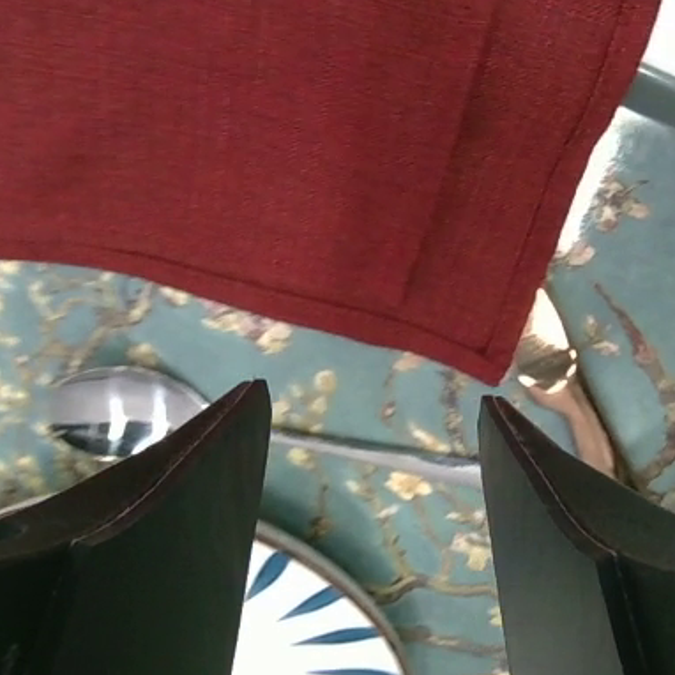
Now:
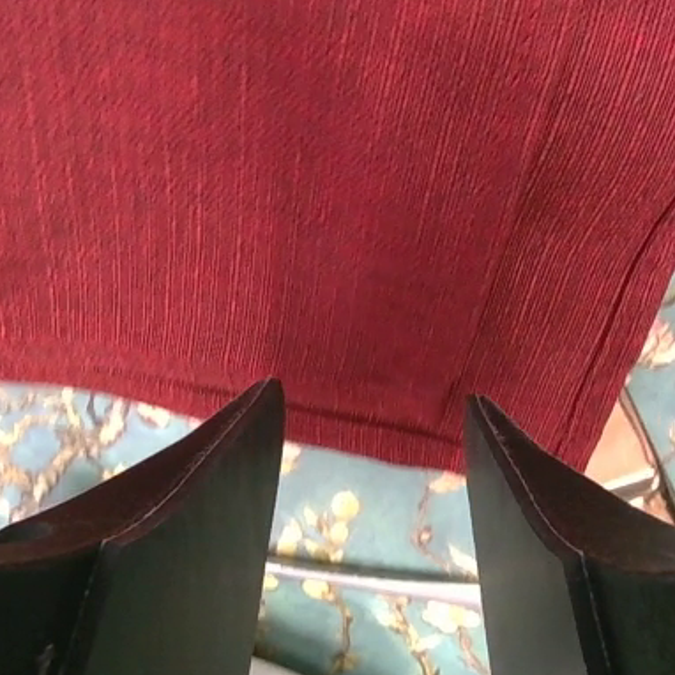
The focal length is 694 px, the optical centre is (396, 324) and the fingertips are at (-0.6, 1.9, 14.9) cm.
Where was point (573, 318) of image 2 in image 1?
[505, 219]
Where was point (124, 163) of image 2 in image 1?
[172, 81]
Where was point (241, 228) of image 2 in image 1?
[256, 136]
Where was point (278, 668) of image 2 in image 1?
[266, 526]
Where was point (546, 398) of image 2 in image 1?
[486, 286]
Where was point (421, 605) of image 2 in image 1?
[385, 474]
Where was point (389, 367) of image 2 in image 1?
[364, 255]
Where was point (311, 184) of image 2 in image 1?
[312, 100]
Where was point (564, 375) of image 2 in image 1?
[499, 267]
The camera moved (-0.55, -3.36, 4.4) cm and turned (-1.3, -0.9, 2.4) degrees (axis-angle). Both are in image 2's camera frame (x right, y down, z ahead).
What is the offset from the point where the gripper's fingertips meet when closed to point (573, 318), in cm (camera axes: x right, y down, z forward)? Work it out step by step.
In image 1: (505, 219)
Lens distortion: small
Without the rotation = (505, 219) rotated by (1.3, 0.9, -2.4) degrees = (512, 198)
Parallax in y = 198 - 318 = -120 px
Pixels from centre = 198 - 324 = -126 px
Depth = (focal length * move down - pixels from centre * move ahead) / parallax = (694 * (-3.36) - (-126) * 4.4) / (-120) = (-2331.84 - (-554.4)) / (-120) = -1777.44 / (-120) = 14.8 cm
Right of the camera = (x - centre x) * depth / focal length = (573 - 396) * 14.8 / 694 = 3.8 cm
Down from the camera = (y - centre y) * depth / focal length = (318 - 324) * 14.8 / 694 = -0.1 cm
Offset = (right, down, depth) - fingertips = (3.8, -0.1, 14.8) - (-0.6, 1.9, 14.9) = (4.4, -2.0, -0.1) cm
Between the fingers? maybe
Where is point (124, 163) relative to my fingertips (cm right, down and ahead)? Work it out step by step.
In image 1: (172, 81)
Lens distortion: small
Without the rotation = (172, 81) rotated by (1.3, 0.9, -2.4) degrees = (172, 74)
Parallax in y = 74 - 163 = -89 px
Pixels from centre = 74 - 324 = -250 px
Depth = (focal length * move down - pixels from centre * move ahead) / parallax = (694 * (-3.36) - (-250) * 4.4) / (-89) = (-2331.84 - (-1100)) / (-89) = -1231.84 / (-89) = 13.8 cm
Right of the camera = (x - centre x) * depth / focal length = (124 - 396) * 13.8 / 694 = -5.4 cm
Down from the camera = (y - centre y) * depth / focal length = (163 - 324) * 13.8 / 694 = -3.2 cm
Offset = (right, down, depth) - fingertips = (-5.4, -3.2, 13.8) - (-0.6, 1.9, 14.9) = (-4.8, -5.1, -1.1) cm
Between the fingers? no
